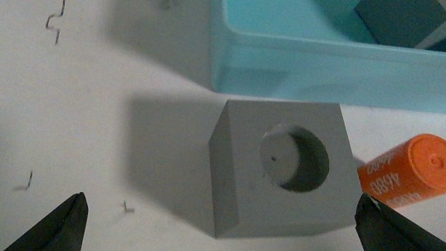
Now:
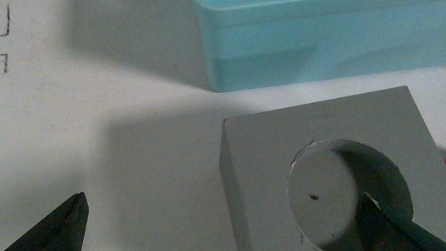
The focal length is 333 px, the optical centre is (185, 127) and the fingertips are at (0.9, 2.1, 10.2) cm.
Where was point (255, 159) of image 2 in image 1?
[243, 126]
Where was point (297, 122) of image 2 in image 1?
[272, 110]
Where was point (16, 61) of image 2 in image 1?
[65, 37]
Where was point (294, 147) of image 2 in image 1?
[267, 124]
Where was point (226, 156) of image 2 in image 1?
[222, 124]
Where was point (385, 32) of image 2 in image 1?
[335, 72]
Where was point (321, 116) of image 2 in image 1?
[287, 110]
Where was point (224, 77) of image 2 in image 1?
[225, 81]
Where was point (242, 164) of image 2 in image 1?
[235, 127]
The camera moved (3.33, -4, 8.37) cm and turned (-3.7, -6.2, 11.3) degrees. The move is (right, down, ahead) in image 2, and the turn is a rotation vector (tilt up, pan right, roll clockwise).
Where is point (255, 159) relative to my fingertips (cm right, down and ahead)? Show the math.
Same point in image 1: (243, 126)
Lens distortion: small
Corrected for the turn = (243, 126) rotated by (3.7, 6.2, -11.3) degrees = (278, 89)
Shift in y = 89 - 159 = -70 px
Pixels from centre = 89 - 127 = -38 px
Depth = (focal length · move down - pixels from centre · move ahead) / shift = (333 · (-4) - (-38) · 8.37) / (-70) = (-1332 - (-318.06)) / (-70) = -1013.94 / (-70) = 14.5 cm
Right of the camera = (x - centre x) · depth / focal length = (255 - 185) · 14.5 / 333 = 3.0 cm
Down from the camera = (y - centre y) · depth / focal length = (159 - 127) · 14.5 / 333 = 1.4 cm
Offset = (right, down, depth) - fingertips = (3.0, 1.4, 14.5) - (0.9, 2.1, 10.2) = (2.1, -0.7, 4.3) cm
Between the fingers? no
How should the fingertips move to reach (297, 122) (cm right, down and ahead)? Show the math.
Same point in image 1: (272, 110)
Lens distortion: small
Corrected for the turn = (272, 110) rotated by (3.7, 6.2, -11.3) degrees = (305, 66)
Shift in y = 66 - 122 = -56 px
Pixels from centre = 66 - 127 = -61 px
Depth = (focal length · move down - pixels from centre · move ahead) / shift = (333 · (-4) - (-61) · 8.37) / (-56) = (-1332 - (-510.57)) / (-56) = -821.43 / (-56) = 14.7 cm
Right of the camera = (x - centre x) · depth / focal length = (297 - 185) · 14.7 / 333 = 4.9 cm
Down from the camera = (y - centre y) · depth / focal length = (122 - 127) · 14.7 / 333 = -0.2 cm
Offset = (right, down, depth) - fingertips = (4.9, -0.2, 14.7) - (0.9, 2.1, 10.2) = (4.0, -2.3, 4.5) cm
Between the fingers? no
